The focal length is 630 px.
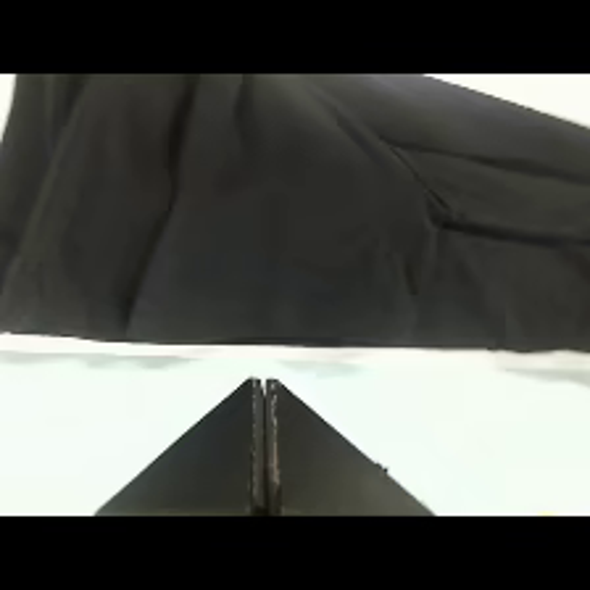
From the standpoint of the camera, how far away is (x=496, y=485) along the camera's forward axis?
47.3 cm

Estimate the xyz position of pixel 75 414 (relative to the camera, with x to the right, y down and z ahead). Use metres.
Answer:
(-0.098, 0.054, 0.311)

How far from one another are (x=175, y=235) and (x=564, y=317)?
11.75 inches

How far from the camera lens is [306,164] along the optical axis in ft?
1.164

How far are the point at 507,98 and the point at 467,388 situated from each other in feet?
0.684

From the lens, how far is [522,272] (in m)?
0.440

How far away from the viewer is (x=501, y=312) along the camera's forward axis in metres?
0.434

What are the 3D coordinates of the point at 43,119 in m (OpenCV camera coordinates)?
(-0.106, -0.085, 0.291)

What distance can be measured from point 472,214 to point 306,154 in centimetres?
13.0

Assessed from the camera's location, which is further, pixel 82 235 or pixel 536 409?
pixel 536 409

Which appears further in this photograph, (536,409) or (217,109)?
(536,409)

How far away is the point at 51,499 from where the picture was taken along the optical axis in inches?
12.12

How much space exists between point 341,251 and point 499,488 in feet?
0.777

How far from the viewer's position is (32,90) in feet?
0.943

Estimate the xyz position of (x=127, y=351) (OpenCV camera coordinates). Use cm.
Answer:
(-7.5, 2.4, 32.3)

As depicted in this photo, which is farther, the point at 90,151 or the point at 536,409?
the point at 536,409

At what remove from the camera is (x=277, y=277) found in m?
0.353

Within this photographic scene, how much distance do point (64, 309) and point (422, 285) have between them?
219mm

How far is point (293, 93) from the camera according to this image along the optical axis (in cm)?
35.0

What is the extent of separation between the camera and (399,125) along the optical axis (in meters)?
0.390
